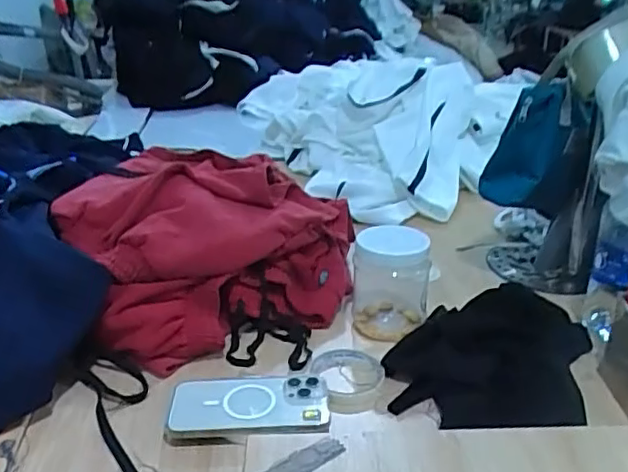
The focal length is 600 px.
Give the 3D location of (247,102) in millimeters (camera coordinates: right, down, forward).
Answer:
(-197, -395, 1789)

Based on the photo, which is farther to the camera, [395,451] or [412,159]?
[412,159]

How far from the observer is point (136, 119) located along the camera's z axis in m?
1.780

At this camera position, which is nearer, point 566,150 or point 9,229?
point 9,229

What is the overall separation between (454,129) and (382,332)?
61.7 centimetres

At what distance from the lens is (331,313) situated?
2.628 feet

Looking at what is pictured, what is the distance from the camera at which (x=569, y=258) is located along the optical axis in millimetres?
898

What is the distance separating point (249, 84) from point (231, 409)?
4.605 ft

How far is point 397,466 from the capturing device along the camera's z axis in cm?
51.3

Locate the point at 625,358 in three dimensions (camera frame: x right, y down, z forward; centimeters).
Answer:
(33.0, 13.0, 64.0)

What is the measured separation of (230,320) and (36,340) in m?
0.233

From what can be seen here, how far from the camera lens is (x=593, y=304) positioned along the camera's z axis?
776mm

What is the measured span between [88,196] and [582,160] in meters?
0.678

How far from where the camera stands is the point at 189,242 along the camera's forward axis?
2.396ft

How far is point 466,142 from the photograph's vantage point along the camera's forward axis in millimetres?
1263

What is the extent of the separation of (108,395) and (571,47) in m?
0.696

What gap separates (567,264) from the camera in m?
0.910

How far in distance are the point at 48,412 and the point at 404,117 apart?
0.896m

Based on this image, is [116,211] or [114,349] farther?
[116,211]

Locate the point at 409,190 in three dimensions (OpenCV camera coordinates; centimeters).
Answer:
(17.7, -8.4, 111.7)

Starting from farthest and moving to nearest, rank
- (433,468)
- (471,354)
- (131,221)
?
(131,221) > (471,354) > (433,468)

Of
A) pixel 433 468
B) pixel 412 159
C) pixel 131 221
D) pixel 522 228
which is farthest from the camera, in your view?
pixel 412 159

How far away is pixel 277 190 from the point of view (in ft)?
2.767
